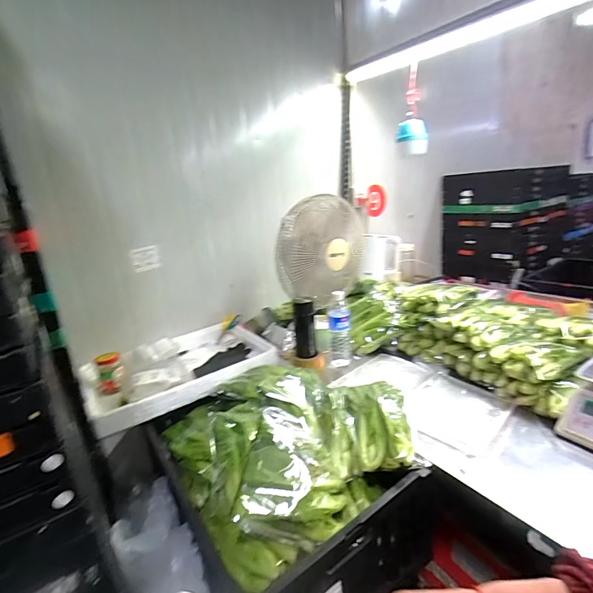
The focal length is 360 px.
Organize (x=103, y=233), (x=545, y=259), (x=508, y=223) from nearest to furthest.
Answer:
(x=103, y=233), (x=508, y=223), (x=545, y=259)

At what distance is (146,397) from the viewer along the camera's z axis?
0.904 m

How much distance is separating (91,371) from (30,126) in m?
0.675

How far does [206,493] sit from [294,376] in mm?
348

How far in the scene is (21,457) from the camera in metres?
0.369

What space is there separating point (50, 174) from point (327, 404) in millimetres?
944

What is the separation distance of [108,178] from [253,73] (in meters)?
0.532

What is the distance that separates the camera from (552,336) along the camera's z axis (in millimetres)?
906

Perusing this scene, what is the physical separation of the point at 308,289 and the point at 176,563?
797mm

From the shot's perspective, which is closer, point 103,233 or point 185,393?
point 185,393

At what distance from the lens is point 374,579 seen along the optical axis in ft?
2.119

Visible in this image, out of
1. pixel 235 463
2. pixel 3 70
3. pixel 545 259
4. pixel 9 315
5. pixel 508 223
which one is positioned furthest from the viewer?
pixel 545 259

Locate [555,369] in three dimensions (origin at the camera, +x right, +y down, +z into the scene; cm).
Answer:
(55.2, 15.5, 76.4)

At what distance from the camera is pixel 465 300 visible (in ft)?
3.391

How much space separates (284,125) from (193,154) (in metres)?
0.359

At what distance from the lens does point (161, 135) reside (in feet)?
3.560

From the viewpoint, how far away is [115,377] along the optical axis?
98.6 cm

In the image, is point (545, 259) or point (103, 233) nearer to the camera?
point (103, 233)

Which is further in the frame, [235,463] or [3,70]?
[3,70]

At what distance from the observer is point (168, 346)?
1.126 meters

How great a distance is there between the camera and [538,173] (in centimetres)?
164.1

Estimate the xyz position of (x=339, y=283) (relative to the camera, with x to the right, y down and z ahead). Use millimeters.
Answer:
(149, -45, 1246)

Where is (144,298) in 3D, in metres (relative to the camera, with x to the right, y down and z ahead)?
(-0.505, 0.005, 1.190)
